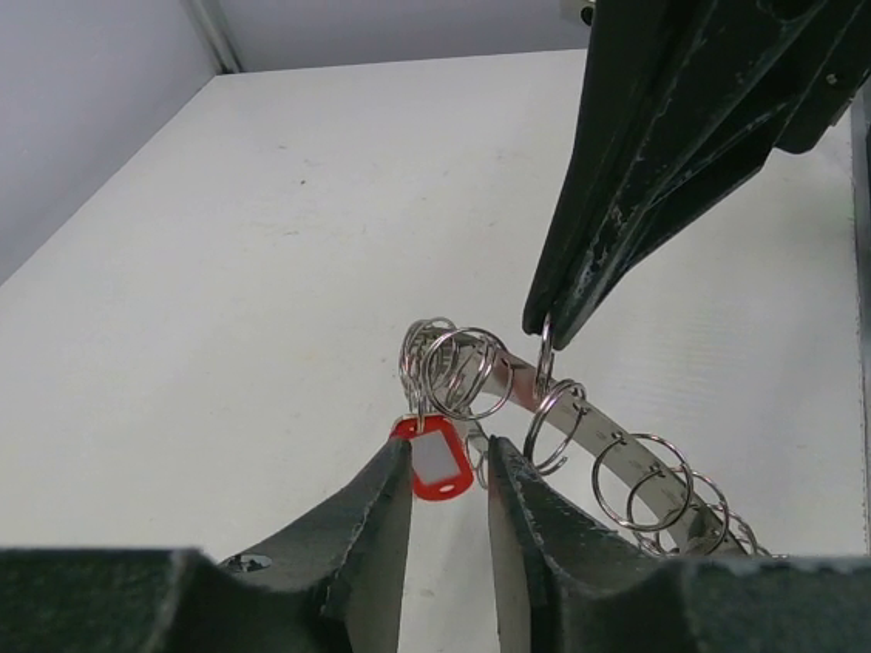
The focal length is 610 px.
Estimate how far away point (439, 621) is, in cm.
28.8
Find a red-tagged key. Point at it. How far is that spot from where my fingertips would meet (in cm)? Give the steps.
Where the fingertips would meet: pixel (451, 450), depth ≈ 14.9 cm
Red-tagged key: pixel (442, 470), depth ≈ 16.2 cm
Forward = object depth - fingertip depth = 16.2 - 14.9 = 1.3 cm
Right of the fingertips ≈ -0.3 cm
Down from the fingertips ≈ 0.7 cm
Straight-line distance = √(forward² + right² + down²) = √(1.3² + (-0.3)² + 0.7²) = 1.5 cm
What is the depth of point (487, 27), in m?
0.664
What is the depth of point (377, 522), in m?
0.092
